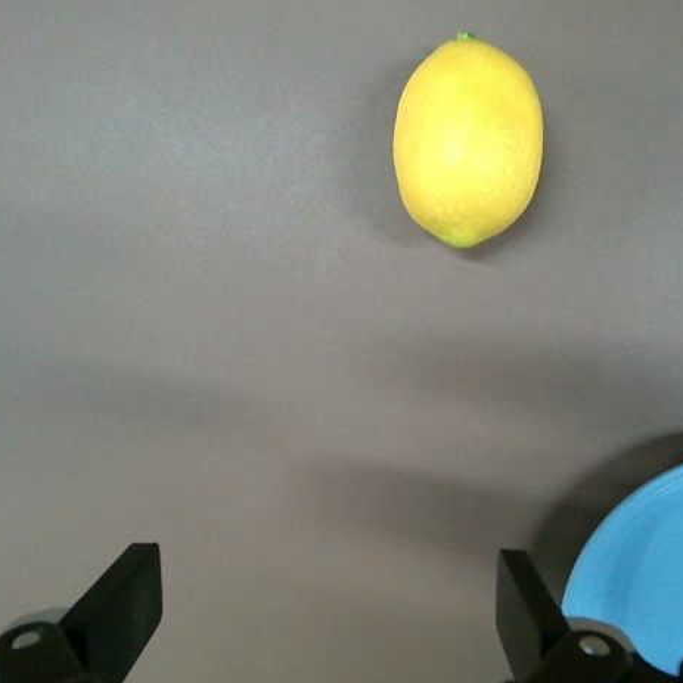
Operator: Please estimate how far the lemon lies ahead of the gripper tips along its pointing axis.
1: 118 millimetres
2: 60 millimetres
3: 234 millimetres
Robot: 2: 60 millimetres
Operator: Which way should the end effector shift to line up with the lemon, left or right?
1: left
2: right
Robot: 2: right
